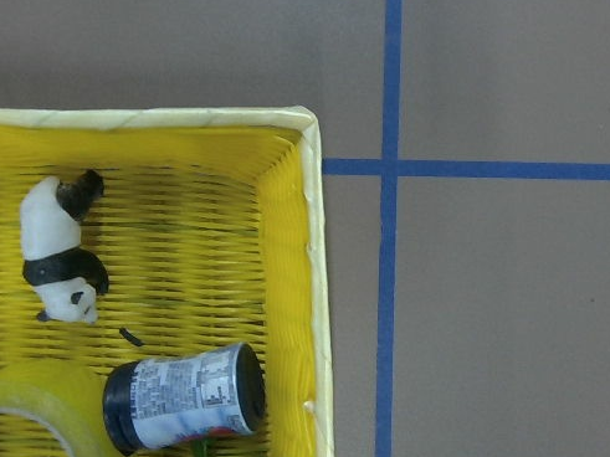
Prompt: Estimate the camera's range to point [483, 196]. In millimetres, please.
Response: Depth: 349 mm.

Prompt: What is the distance between the camera and point [39, 242]? In millimetres, please.
Response: The depth is 310 mm.

Prompt: Is it point [318, 178] or point [454, 352] that's closer to the camera?
Response: Point [318, 178] is closest.

Prompt: need distance point [75, 348] to point [483, 196]
In millimetres, please.
Response: Around 269 mm.

Prompt: depth of point [446, 450]
In millimetres, please.
Response: The depth is 354 mm.

Prompt: How much is the distance from point [39, 242] to point [11, 14]? In millimetres, please.
Response: 156 mm or so.

Prompt: Work out how far point [11, 14] is from the camera's viewpoint. In millimetres, please.
Response: Approximately 360 mm.

Prompt: Please report the distance between the lens and point [75, 348]. In millimetres, please.
Response: I'd say 358 mm.

